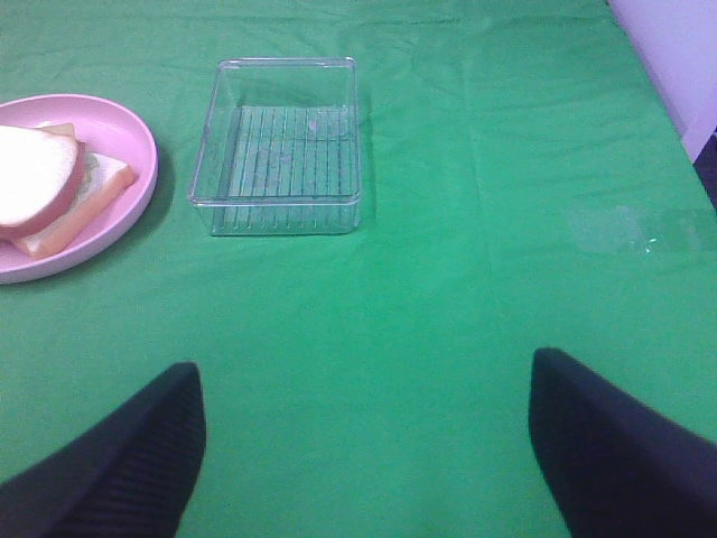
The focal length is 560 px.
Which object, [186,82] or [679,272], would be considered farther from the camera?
[186,82]

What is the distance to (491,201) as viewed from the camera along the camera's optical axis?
0.485m

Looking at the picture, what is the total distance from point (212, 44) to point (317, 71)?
157mm

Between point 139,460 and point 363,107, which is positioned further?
point 363,107

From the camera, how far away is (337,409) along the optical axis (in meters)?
0.364

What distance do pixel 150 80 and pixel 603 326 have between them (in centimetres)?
49.4

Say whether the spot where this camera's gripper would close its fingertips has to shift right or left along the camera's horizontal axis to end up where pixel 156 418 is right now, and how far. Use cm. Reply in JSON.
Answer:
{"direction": "left", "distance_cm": 3.4}

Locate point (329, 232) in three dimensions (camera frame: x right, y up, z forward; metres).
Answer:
(-0.023, 0.012, 0.459)

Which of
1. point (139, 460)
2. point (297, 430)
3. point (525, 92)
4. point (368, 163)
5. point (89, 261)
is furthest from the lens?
point (525, 92)

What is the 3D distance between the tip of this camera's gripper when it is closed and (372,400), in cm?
25.8

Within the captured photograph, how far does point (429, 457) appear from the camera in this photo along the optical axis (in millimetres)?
346

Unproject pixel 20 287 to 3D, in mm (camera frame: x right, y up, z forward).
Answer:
(-252, -30, 423)

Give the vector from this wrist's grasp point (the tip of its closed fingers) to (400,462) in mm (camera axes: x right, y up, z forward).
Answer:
(26, -100, 224)

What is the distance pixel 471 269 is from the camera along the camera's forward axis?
438mm

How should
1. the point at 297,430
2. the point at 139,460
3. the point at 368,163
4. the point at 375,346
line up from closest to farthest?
1. the point at 139,460
2. the point at 297,430
3. the point at 375,346
4. the point at 368,163

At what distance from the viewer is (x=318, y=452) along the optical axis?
347mm

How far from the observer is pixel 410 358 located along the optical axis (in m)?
0.388

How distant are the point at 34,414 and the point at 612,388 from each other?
0.372 meters

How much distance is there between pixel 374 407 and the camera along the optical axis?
0.365m

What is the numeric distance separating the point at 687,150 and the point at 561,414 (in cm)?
53.0

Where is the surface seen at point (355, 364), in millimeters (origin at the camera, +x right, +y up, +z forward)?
(-2, -81, 385)

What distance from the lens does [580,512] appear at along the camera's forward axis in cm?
9.9

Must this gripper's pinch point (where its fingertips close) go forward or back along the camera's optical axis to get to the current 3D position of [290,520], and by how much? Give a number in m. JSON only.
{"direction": "forward", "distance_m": 0.202}

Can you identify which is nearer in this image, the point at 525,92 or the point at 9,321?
the point at 9,321

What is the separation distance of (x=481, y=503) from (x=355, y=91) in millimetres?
380

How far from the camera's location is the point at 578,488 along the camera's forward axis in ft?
0.327

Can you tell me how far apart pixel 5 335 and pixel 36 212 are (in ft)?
0.307
